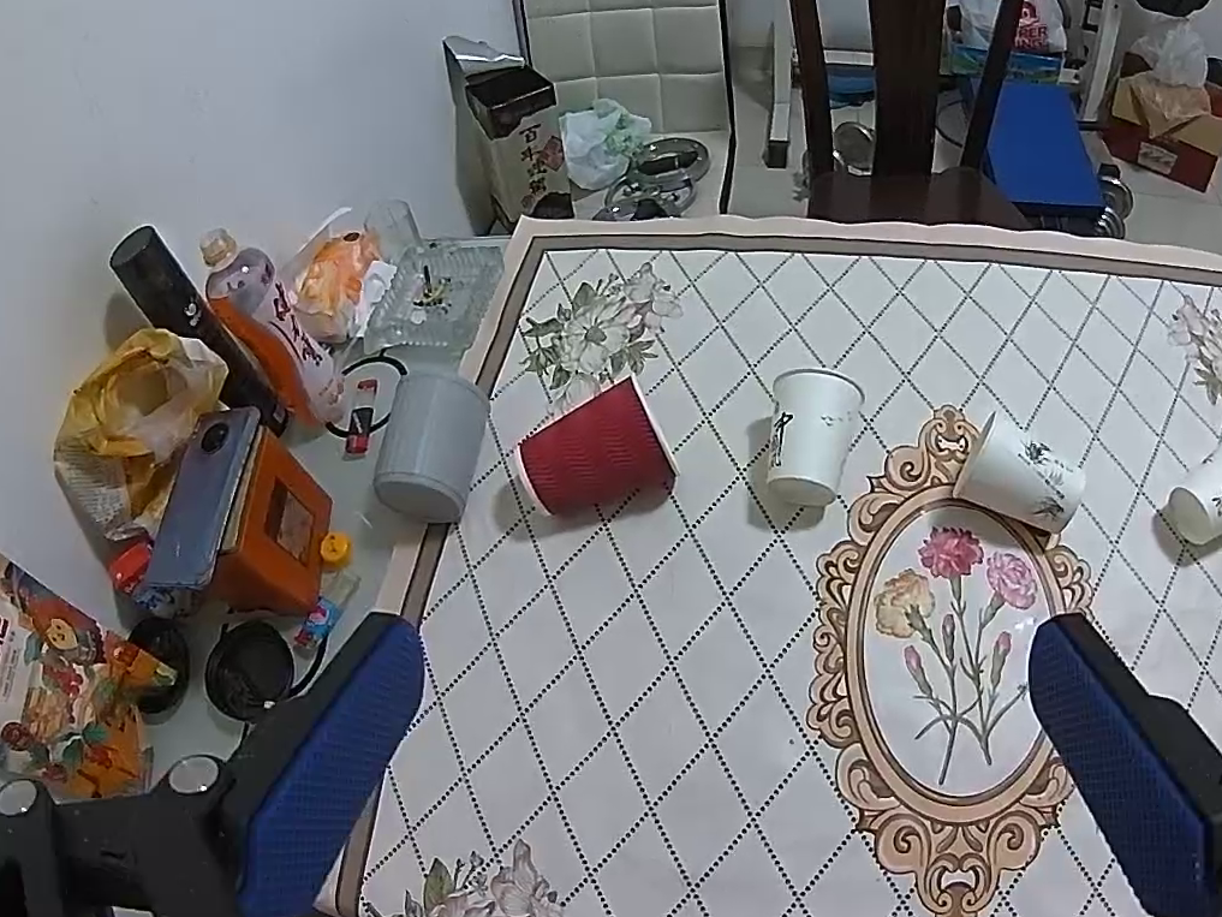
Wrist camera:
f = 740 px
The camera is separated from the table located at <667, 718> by 48cm.
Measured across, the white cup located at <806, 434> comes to 6cm.
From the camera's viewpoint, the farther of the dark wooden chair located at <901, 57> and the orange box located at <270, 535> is the dark wooden chair.
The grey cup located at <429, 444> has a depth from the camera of 55cm.
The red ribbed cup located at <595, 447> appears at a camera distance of 54cm.
